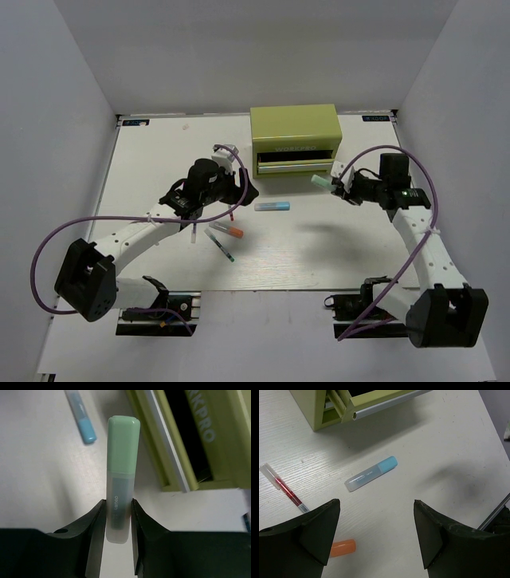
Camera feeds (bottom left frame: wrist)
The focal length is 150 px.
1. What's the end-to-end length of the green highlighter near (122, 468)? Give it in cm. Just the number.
11.2
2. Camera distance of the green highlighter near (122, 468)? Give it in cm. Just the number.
12.2
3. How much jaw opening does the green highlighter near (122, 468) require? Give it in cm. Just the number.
2.3
